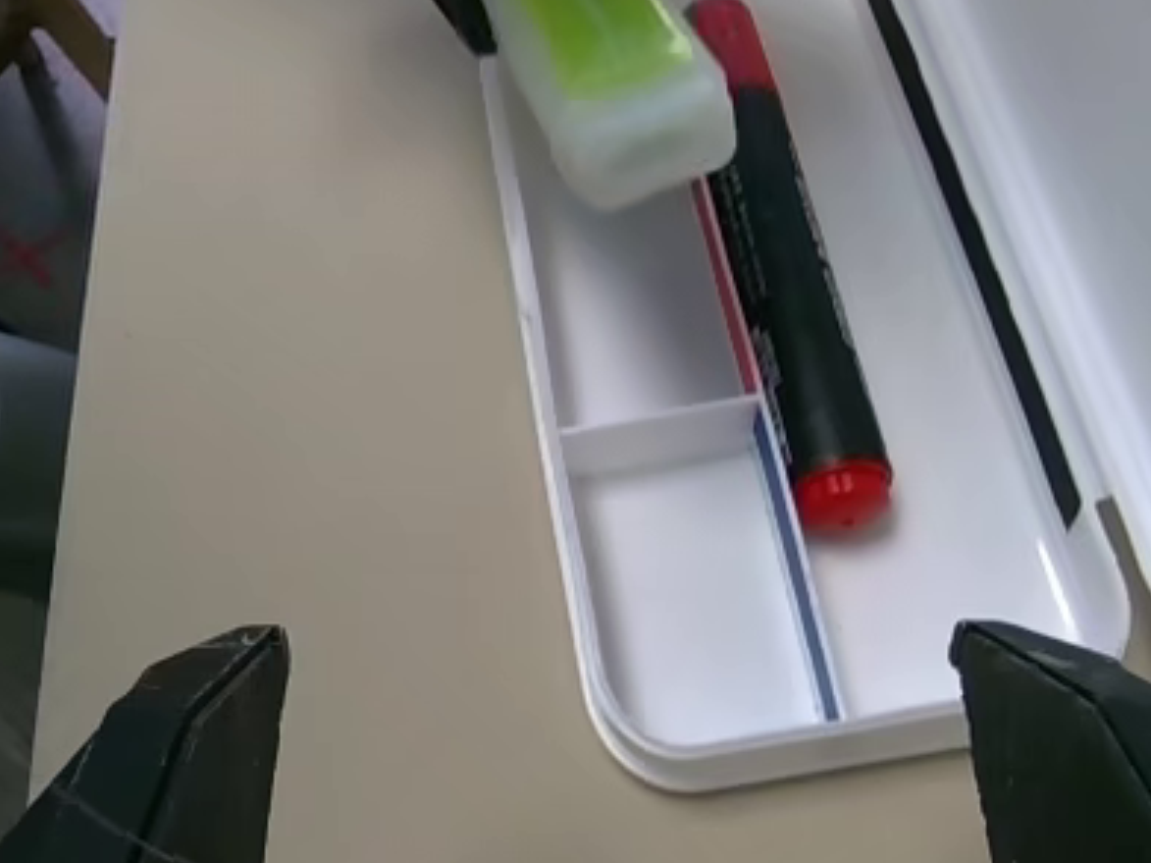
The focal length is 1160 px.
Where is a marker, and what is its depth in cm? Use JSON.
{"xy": [793, 307], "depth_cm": 20.9}
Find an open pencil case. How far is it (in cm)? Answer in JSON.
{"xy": [690, 587], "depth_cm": 20.3}
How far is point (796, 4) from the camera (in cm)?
25.4
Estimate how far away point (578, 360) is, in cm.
22.3
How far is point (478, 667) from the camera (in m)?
0.205
